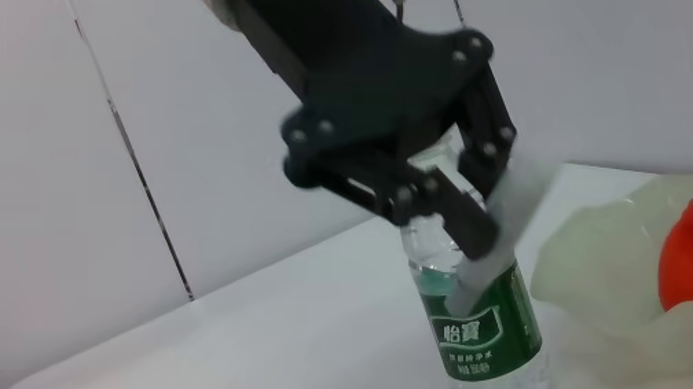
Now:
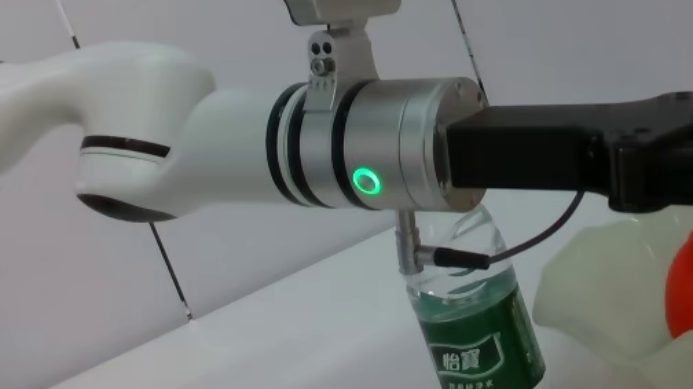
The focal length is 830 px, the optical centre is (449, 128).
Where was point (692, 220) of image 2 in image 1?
[684, 200]
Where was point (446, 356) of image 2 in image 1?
[447, 328]
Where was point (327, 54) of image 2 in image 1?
moved
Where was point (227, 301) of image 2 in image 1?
[227, 281]
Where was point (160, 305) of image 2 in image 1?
[160, 284]
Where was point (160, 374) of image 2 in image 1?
[162, 351]
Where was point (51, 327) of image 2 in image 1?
[54, 306]
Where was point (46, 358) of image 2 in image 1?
[48, 335]
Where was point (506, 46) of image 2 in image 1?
[503, 31]
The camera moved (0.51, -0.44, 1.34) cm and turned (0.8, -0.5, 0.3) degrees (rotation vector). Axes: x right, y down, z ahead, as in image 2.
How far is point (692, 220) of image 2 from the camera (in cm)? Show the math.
In image 1: (684, 200)
Lens distortion: small
Corrected for the turn = (684, 200) rotated by (-0.8, 0.5, -0.3) degrees = (693, 211)
Parallax in y = 211 - 220 = -9 px, too small to triangulate
Depth: about 56.9 cm
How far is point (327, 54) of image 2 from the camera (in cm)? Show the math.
In image 1: it moved, so can't triangulate
Depth: about 36.9 cm
